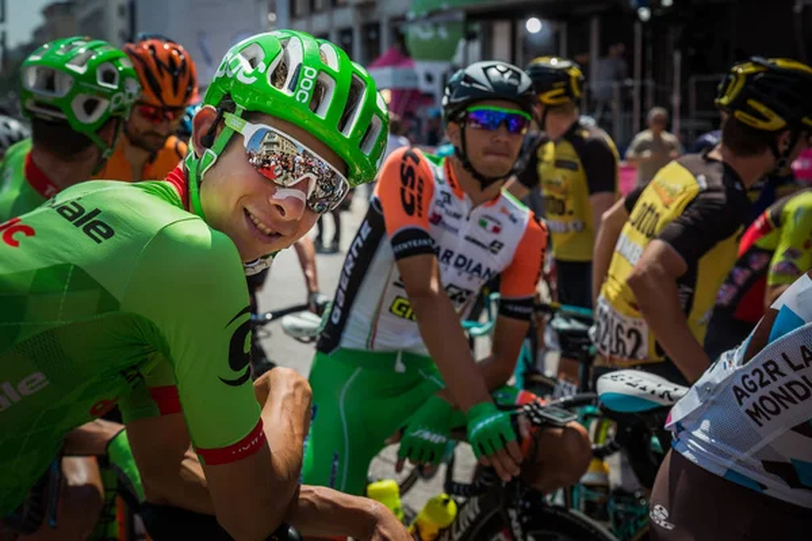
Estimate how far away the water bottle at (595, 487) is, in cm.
425.0
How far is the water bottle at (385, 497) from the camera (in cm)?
361.7
